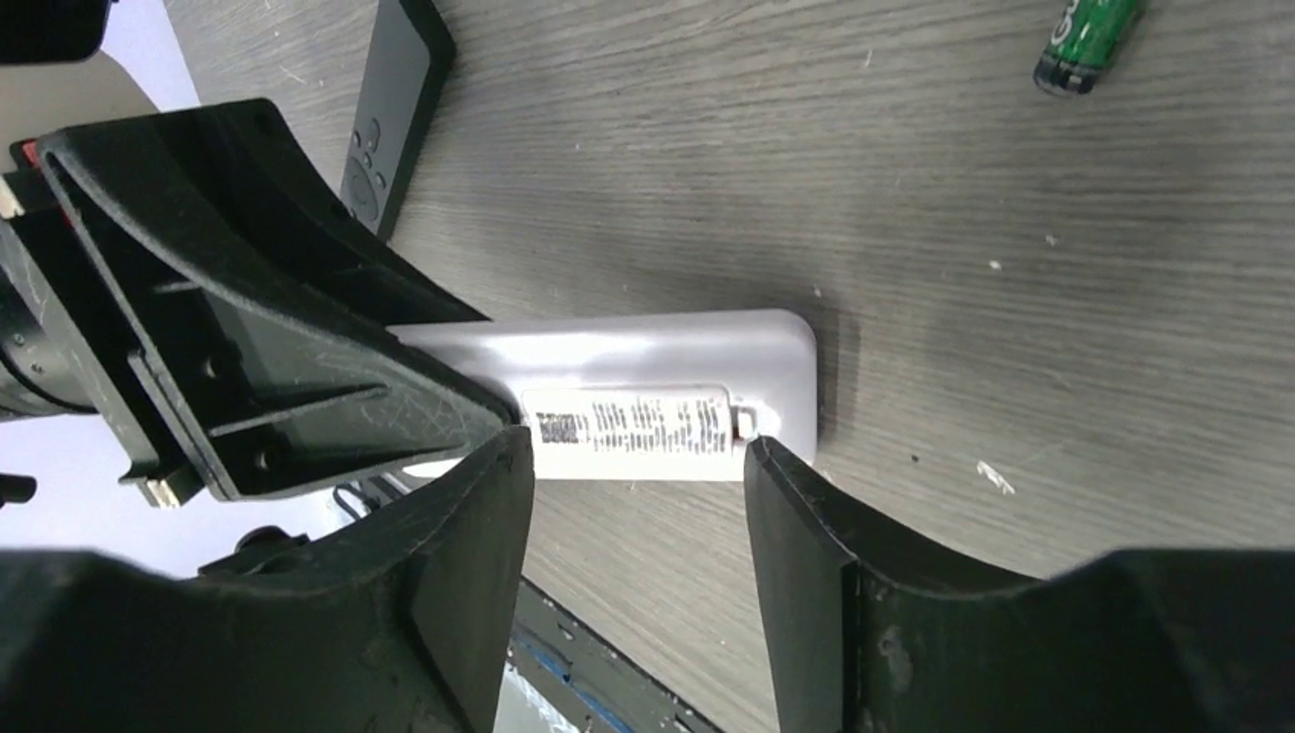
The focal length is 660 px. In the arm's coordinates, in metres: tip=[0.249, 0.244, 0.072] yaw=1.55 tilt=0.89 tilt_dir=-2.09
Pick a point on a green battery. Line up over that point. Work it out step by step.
Green battery: pixel (1103, 31)
Going straight down, the gripper lands at: (720, 400)
Error right in the picture ≈ 0.055 m
Error up in the picture ≈ 0.084 m
Picture right, in the arm's axes = (cos(yaw), sin(yaw)) = (cos(1.55), sin(1.55)) = (0.021, 1.000)
Picture up, in the arm's axes = (-sin(yaw), cos(yaw)) = (-1.000, 0.021)
Move = error right × picture right + error up × picture up = 0.055 × (0.021, 1.000) + 0.084 × (-1.000, 0.021) = (-0.083, 0.057) m
New position = tip + move = (0.249, 0.244) + (-0.083, 0.057) = (0.166, 0.301) m
Length of the move = √((-0.083)² + 0.057²) = 0.101 m
Lined up already (within 0.02 m)? 0.101 ≥ 0.02, so no
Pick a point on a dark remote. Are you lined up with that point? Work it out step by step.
Dark remote: pixel (411, 46)
Going straight down, the gripper lands at: (720, 400)
Error right in the picture ≈ -0.174 m
Error up in the picture ≈ 0.074 m
Picture right, in the arm's axes = (cos(yaw), sin(yaw)) = (cos(1.55), sin(1.55)) = (0.021, 1.000)
Picture up, in the arm's axes = (-sin(yaw), cos(yaw)) = (-1.000, 0.021)
Move = error right × picture right + error up × picture up = -0.174 × (0.021, 1.000) + 0.074 × (-1.000, 0.021) = (-0.078, -0.172) m
New position = tip + move = (0.249, 0.244) + (-0.078, -0.172) = (0.171, 0.072) m
Length of the move = √((-0.078)² + (-0.172)²) = 0.189 m
Lined up (within 0.02 m)? 0.189 ≥ 0.02, so no
